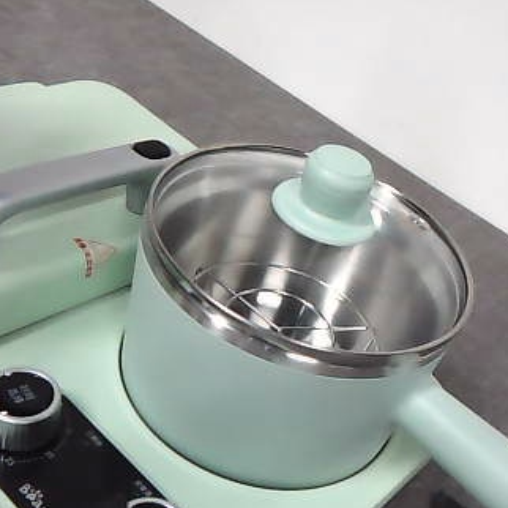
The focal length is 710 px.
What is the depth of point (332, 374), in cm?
28.5
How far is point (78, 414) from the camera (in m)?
0.33
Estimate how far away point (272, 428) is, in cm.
30.7
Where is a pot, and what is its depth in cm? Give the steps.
Pixel: (302, 298)
Edge pixels: (185, 455), (395, 192)
Apparent span = √((395 − 185)² + (455 − 192)²) = 337 px
Physical span ≈ 17.3 cm
Distance = focal length × physical span ÷ apparent span = 710 × 17.3 ÷ 337 = 36.4 cm
